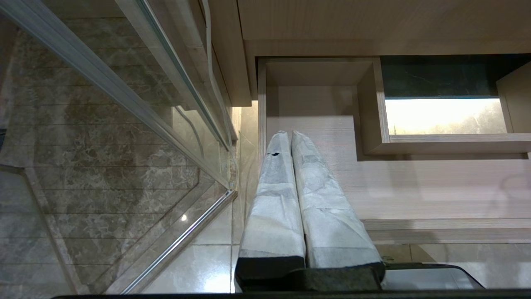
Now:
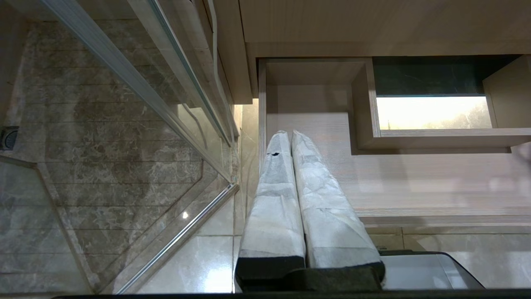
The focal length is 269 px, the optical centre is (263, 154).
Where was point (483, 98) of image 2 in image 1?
[497, 100]
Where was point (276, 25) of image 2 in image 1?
[277, 20]
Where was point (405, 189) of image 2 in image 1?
[414, 198]
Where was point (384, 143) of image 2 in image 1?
[393, 149]
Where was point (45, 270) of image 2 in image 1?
[32, 282]
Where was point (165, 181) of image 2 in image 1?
[159, 187]
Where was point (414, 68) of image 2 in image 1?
[423, 68]
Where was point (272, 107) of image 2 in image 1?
[272, 109]
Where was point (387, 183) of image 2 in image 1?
[396, 191]
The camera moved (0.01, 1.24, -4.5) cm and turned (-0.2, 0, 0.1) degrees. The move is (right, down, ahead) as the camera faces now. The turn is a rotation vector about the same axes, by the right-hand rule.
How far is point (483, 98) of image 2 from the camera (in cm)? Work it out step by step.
In image 1: (497, 100)
Lens distortion: small
With the camera's turn undone = (497, 100) rotated by (0.2, 0, -0.1) degrees = (497, 99)
Shift in x = 497 - 483 = 14 px
Pixels from centre = 497 - 263 = 234 px
Depth = (focal length * move right - pixels from centre * move ahead) / shift = (269 * 0.01 - 234 * (-4.5)) / 14 = (2.69 - (-1053)) / 14 = 1055.69 / 14 = 75.4 cm
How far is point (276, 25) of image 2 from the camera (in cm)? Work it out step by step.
In image 1: (277, 20)
Lens distortion: small
With the camera's turn undone = (277, 20) rotated by (0.2, 0, -0.1) degrees = (277, 19)
Shift in y = 19 - 25 = -6 px, too small to triangulate
Depth ~ 48.3 cm
